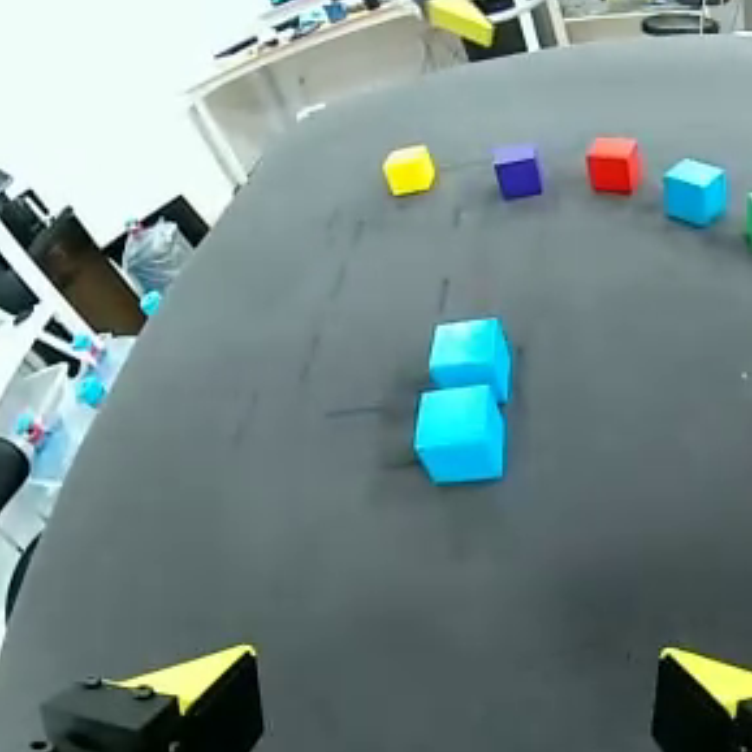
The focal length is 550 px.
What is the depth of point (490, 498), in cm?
23.3
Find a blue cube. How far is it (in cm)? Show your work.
Pixel: (461, 425)
Edges: (459, 389), (459, 482)
Size in pixels = 482 - 389 = 93 px
Physical size: about 4.0 cm
Distance = focal length * physical size / size in pixels = 550 * 4.0 / 93 = 23.7 cm
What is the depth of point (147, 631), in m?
0.246
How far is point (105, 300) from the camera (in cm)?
155.2
